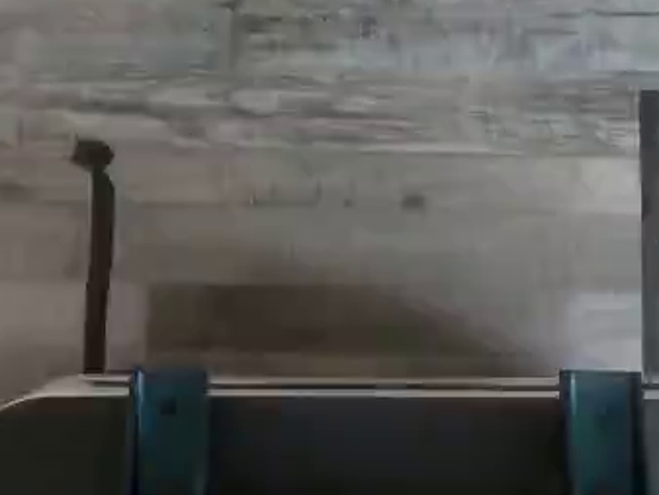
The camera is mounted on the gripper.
<question>What distance separates point (386,214) from the camera? I need it in centimetres.</question>
<answer>98.4 cm.</answer>
<question>Tell me if point (288,319) is beyond 50 cm from the camera. True or false?</question>
<answer>True.</answer>
<question>How far into the scene is point (347,81), counting from the camera? I need it in centimetres.</question>
<answer>98.1 cm.</answer>
<question>200 cm: is point (135,280) farther than that from the camera? True or false?</question>
<answer>False.</answer>
<question>Distance of point (51,135) from camera < 140 cm? True or false?</question>
<answer>True.</answer>
<question>For this image, determine the depth of point (298,20). I need it in centimetres.</question>
<answer>98.1 cm.</answer>
<question>So how far away from us is point (14,233) in this picture? I need it in centimetres.</question>
<answer>98.4 cm.</answer>
<question>What's the distance between point (347,81) and point (51,135)? I need it in centimetres.</question>
<answer>25.2 cm.</answer>
